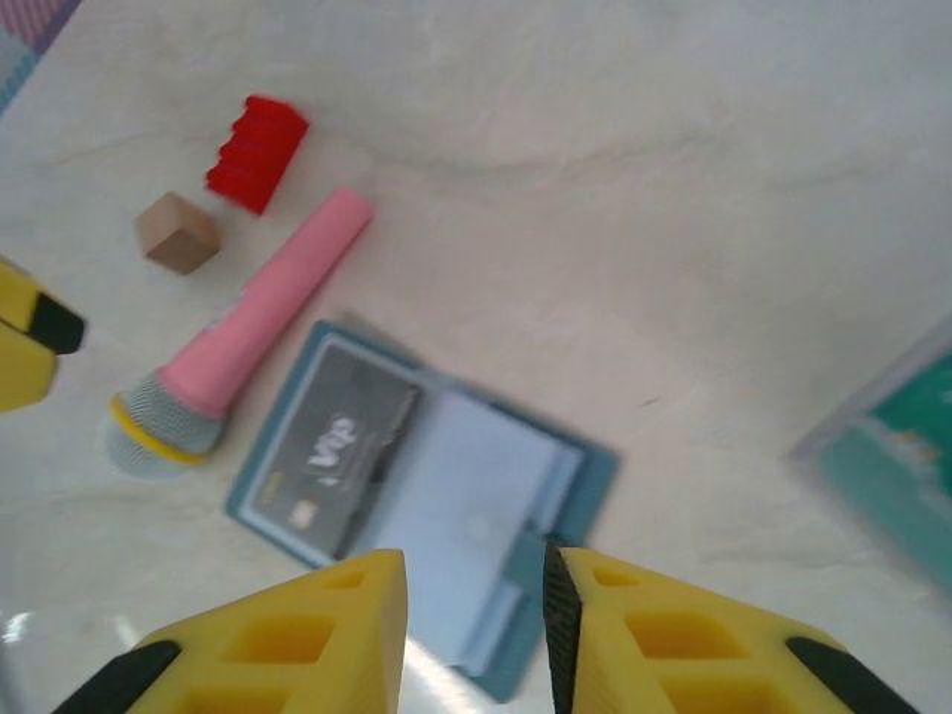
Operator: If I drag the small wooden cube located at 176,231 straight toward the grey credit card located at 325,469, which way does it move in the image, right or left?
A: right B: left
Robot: A: right
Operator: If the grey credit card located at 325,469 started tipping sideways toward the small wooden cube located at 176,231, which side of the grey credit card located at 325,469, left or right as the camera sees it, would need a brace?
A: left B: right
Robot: A: left
